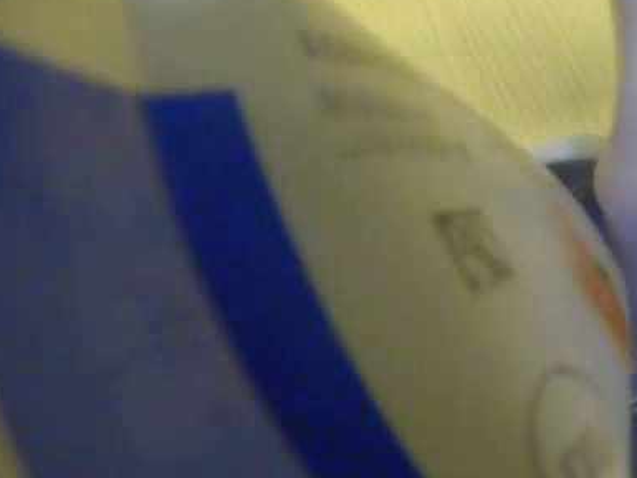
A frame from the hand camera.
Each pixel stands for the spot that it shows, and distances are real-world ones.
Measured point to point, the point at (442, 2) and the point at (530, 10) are 4 cm apart.
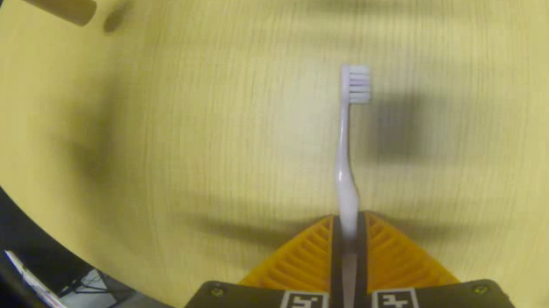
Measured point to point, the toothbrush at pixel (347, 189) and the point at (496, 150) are 9 cm apart.
